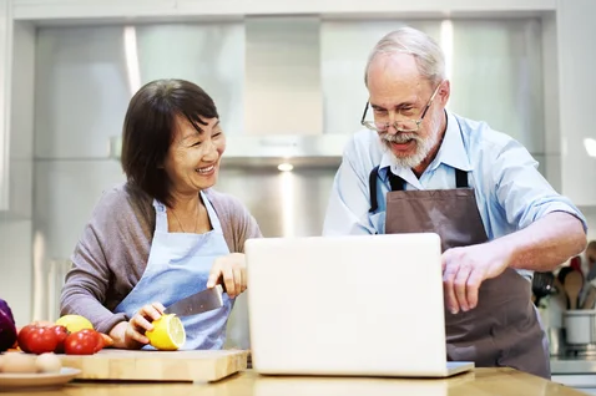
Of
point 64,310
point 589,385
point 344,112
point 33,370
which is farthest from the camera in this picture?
point 344,112

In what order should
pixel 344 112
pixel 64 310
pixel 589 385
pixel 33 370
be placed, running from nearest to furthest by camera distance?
1. pixel 33 370
2. pixel 64 310
3. pixel 589 385
4. pixel 344 112

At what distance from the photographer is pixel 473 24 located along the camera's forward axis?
355cm

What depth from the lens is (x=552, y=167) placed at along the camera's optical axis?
11.0 ft

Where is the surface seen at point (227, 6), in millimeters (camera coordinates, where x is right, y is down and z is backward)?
(-274, -743, -3353)

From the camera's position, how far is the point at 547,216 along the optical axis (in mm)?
1656

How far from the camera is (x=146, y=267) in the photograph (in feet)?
6.67

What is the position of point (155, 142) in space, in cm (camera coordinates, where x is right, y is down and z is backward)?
(-34, -13, -207)

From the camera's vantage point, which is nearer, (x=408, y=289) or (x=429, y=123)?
(x=408, y=289)

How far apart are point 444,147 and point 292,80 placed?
140cm

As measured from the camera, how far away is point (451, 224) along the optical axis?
6.51 ft

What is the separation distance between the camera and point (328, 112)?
3528 millimetres

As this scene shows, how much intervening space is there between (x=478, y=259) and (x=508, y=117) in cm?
223

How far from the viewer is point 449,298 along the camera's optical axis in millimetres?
1380

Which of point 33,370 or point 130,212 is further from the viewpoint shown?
point 130,212

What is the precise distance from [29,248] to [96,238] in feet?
5.58

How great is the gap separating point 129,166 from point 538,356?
1.08 m

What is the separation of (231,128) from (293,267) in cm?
230

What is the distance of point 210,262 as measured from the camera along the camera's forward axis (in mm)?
2084

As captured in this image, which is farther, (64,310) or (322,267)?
(64,310)

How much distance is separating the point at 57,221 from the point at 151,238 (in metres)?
1.63

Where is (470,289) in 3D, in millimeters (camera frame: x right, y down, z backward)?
(274, 146, -1365)

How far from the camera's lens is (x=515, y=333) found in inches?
77.3
